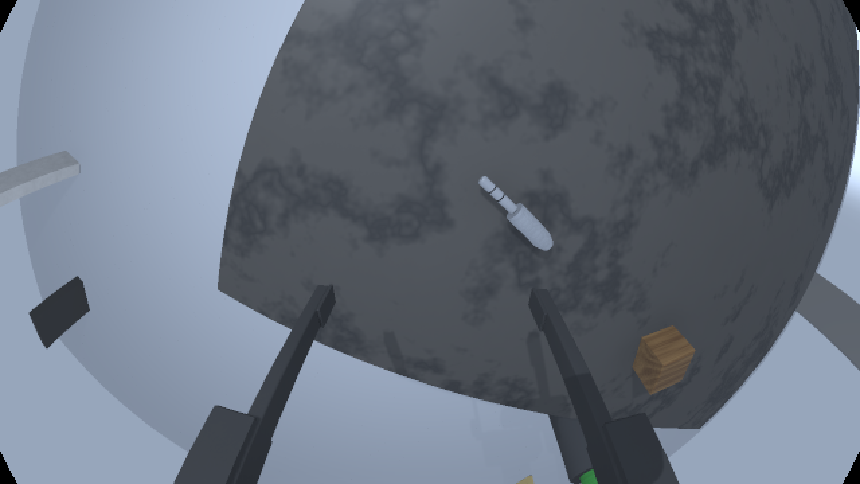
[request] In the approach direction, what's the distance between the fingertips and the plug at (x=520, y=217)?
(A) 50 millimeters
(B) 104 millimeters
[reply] (A)
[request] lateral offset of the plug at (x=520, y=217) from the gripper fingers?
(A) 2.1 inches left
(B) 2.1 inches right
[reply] (B)
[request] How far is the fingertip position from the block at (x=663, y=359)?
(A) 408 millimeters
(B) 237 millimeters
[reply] (B)
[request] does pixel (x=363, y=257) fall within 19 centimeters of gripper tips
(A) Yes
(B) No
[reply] (A)
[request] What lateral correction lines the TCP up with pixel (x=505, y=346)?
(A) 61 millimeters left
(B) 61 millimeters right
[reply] (B)
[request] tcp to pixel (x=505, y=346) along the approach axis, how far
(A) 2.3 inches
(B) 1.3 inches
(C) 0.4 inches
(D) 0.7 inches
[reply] (A)
